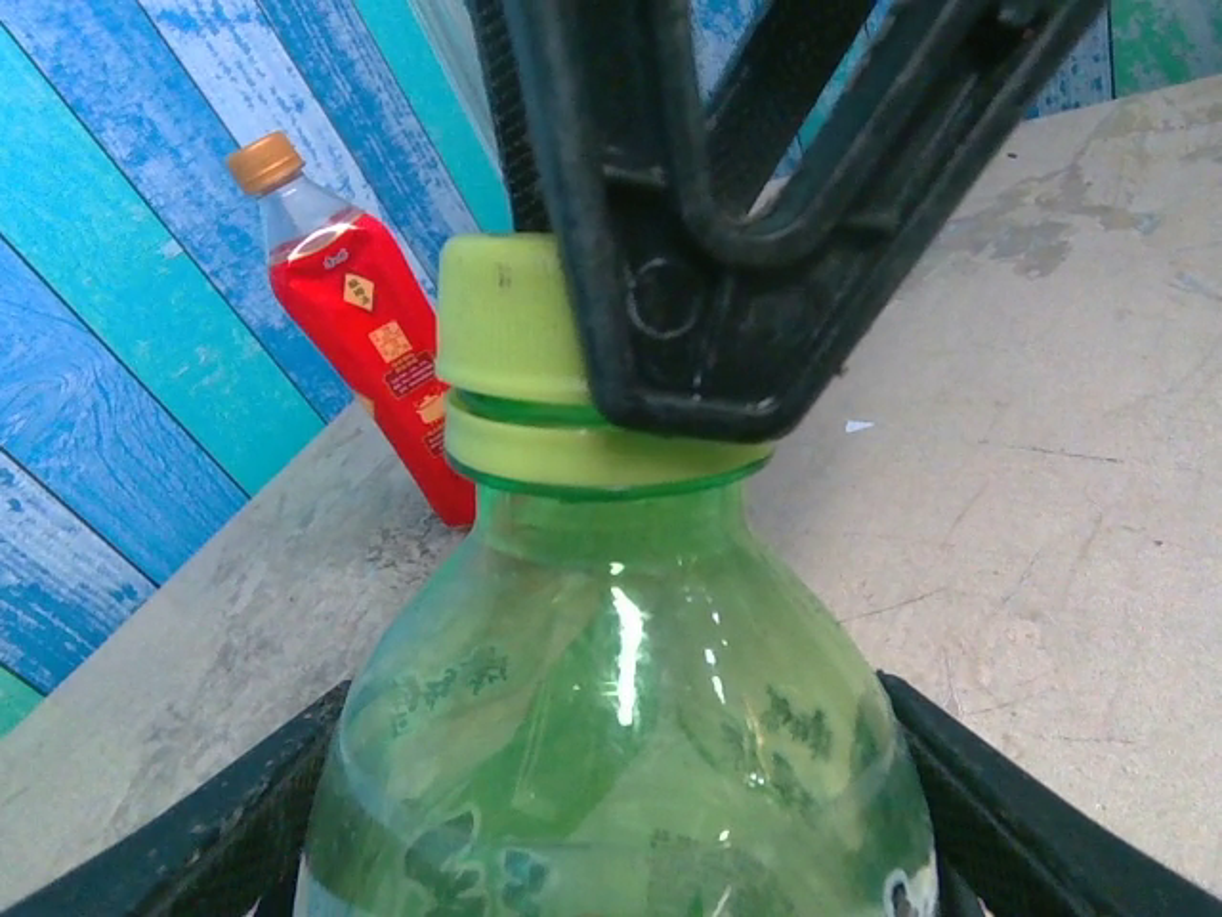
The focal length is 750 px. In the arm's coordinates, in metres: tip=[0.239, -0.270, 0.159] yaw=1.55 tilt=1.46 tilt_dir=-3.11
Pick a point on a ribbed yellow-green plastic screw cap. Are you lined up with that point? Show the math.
Ribbed yellow-green plastic screw cap: pixel (506, 323)
Where the gripper would land if lowered straight down: (619, 718)
Offset right in the picture ≈ 0.015 m (measured in the arm's xy plane; from this camera angle, the point appears left of the landing spot)
Offset up in the picture ≈ -0.006 m (measured in the arm's xy plane; from this camera angle, the point appears above the landing spot)
Picture right, in the arm's axes = (cos(yaw), sin(yaw)) = (cos(1.55), sin(1.55)) = (0.021, 1.000)
Picture up, in the arm's axes = (-sin(yaw), cos(yaw)) = (-1.000, 0.021)
Move = offset right × picture right + offset up × picture up = 0.015 × (0.021, 1.000) + (-0.006) × (-1.000, 0.021) = (0.006, 0.015) m
New position = tip + move = (0.239, -0.270) + (0.006, 0.015) = (0.245, -0.255) m
Length of the move = √(0.006² + 0.015²) = 0.016 m
Lined up (within 0.02 m)? 0.016 < 0.02, so yes
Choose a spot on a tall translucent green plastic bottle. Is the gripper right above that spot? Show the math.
Tall translucent green plastic bottle: pixel (611, 726)
Where the gripper would land if lowered straight down: (619, 718)
Offset right in the picture ≈ 0.010 m
Offset up in the picture ≈ -0.022 m
Picture right, in the arm's axes = (cos(yaw), sin(yaw)) = (cos(1.55), sin(1.55)) = (0.021, 1.000)
Picture up, in the arm's axes = (-sin(yaw), cos(yaw)) = (-1.000, 0.021)
Move = offset right × picture right + offset up × picture up = 0.010 × (0.021, 1.000) + (-0.022) × (-1.000, 0.021) = (0.022, 0.010) m
New position = tip + move = (0.239, -0.270) + (0.022, 0.010) = (0.261, -0.260) m
Length of the move = √(0.022² + 0.010²) = 0.024 m
Lined up (within 0.02 m)? 0.024 ≥ 0.02, so no
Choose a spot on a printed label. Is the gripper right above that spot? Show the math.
Printed label: pixel (373, 354)
Where the gripper would land if lowered straight down: (619, 718)
Offset right in the picture ≈ -0.144 m
Offset up in the picture ≈ 0.271 m
Picture right, in the arm's axes = (cos(yaw), sin(yaw)) = (cos(1.55), sin(1.55)) = (0.021, 1.000)
Picture up, in the arm's axes = (-sin(yaw), cos(yaw)) = (-1.000, 0.021)
Move = offset right × picture right + offset up × picture up = -0.144 × (0.021, 1.000) + 0.271 × (-1.000, 0.021) = (-0.274, -0.138) m
New position = tip + move = (0.239, -0.270) + (-0.274, -0.138) = (-0.035, -0.408) m
Length of the move = √((-0.274)² + (-0.138)²) = 0.307 m
Lined up (within 0.02 m)? 0.307 ≥ 0.02, so no
